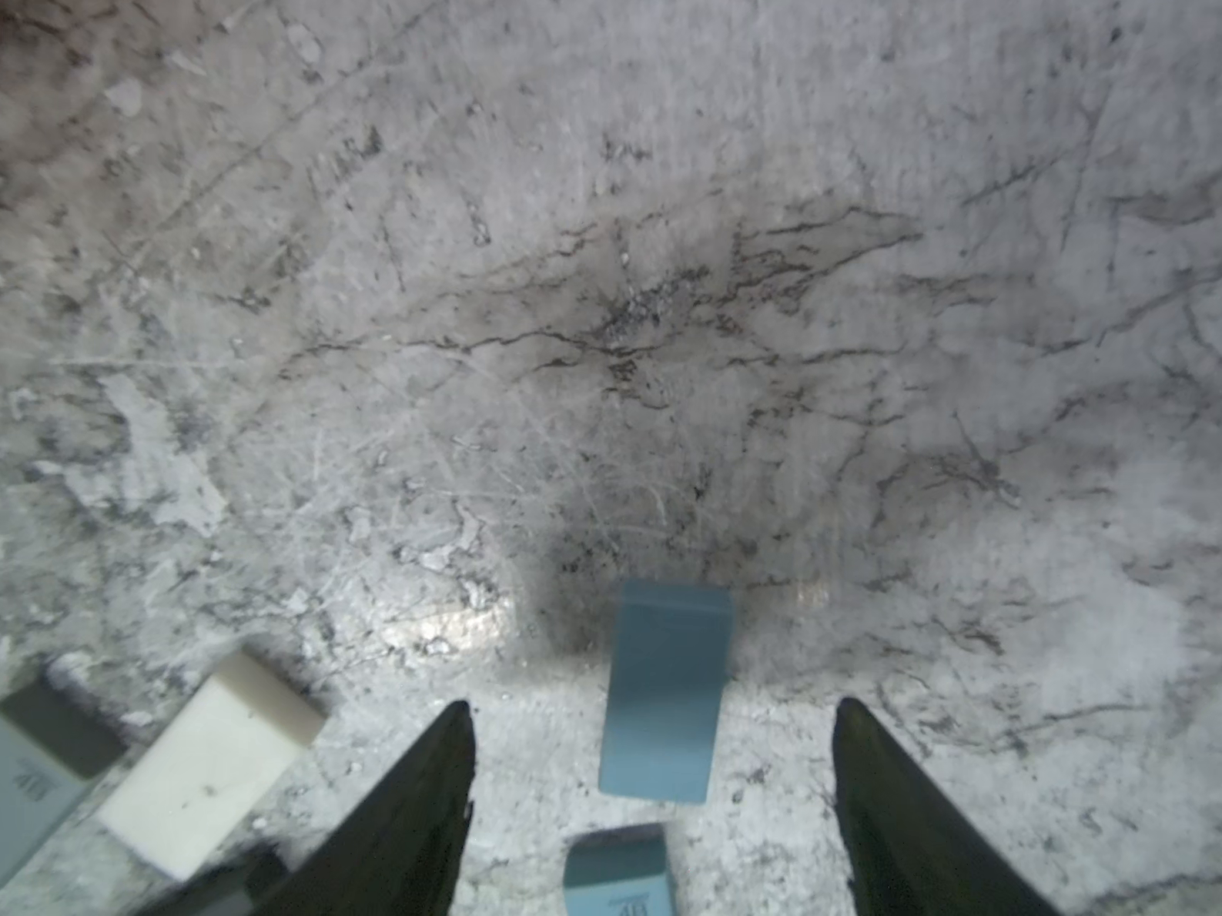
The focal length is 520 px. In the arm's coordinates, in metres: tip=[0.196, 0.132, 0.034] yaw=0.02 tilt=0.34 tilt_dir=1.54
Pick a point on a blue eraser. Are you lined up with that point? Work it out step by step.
Blue eraser: pixel (664, 688)
Where the gripper would land: (658, 685)
Error right in the picture: about 0.001 m
Error up in the picture: about -0.001 m
Picture right, in the arm's axes = (cos(yaw), sin(yaw)) = (cos(0.02), sin(0.02)) = (1.000, 0.020)
Picture up, in the arm's axes = (-sin(yaw), cos(yaw)) = (-0.020, 1.000)
Move = error right * picture right + error up * picture up = 0.001 * (1.000, 0.020) + (-0.001) * (-0.020, 1.000) = (0.001, -0.001) m
New position = tip + move = (0.196, 0.132) + (0.001, -0.001) = (0.197, 0.131) m
Distance to move = sqrt(0.001^2 + (-0.001)^2) = 0.001 m
Lined up (within 0.02 m)? 0.001 < 0.02, so yes
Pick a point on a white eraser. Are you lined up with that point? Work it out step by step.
White eraser: pixel (211, 759)
Where the gripper would land: (658, 685)
Error right in the picture: about -0.097 m
Error up in the picture: about -0.017 m
Picture right, in the arm's axes = (cos(yaw), sin(yaw)) = (cos(0.02), sin(0.02)) = (1.000, 0.020)
Picture up, in the arm's axes = (-sin(yaw), cos(yaw)) = (-0.020, 1.000)
Move = error right * picture right + error up * picture up = -0.097 * (1.000, 0.020) + (-0.017) * (-0.020, 1.000) = (-0.097, -0.019) m
New position = tip + move = (0.196, 0.132) + (-0.097, -0.019) = (0.099, 0.113) m
Distance to move = sqrt((-0.097)^2 + (-0.019)^2) = 0.099 m
Lined up (within 0.02 m)? 0.099 >= 0.02, so no
